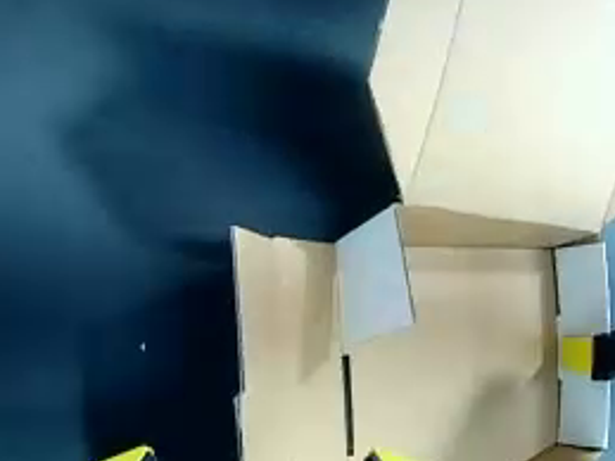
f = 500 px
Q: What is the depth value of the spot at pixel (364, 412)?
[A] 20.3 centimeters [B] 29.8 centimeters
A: [A]
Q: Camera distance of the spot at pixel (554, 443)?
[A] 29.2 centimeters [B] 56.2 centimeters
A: [A]
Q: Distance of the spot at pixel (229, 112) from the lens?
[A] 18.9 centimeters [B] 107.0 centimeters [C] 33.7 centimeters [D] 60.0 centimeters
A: [A]
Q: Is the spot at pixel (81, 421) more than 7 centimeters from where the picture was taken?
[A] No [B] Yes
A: [B]
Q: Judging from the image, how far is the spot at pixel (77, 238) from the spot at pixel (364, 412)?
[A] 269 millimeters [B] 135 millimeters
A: [B]
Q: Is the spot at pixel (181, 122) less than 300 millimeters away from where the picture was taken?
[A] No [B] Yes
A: [B]
